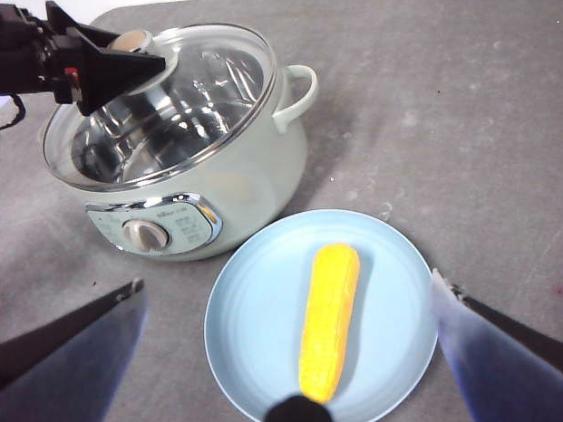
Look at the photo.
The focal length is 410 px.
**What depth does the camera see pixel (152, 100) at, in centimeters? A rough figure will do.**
Looks like 49 cm.

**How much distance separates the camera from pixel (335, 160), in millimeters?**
Close to 475 mm.

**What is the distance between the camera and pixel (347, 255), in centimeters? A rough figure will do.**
It's roughly 35 cm from the lens.

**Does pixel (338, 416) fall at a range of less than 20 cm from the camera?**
no

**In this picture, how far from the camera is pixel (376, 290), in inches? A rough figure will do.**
Pixel (376, 290) sits about 14 in away.

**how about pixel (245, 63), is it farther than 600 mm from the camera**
no

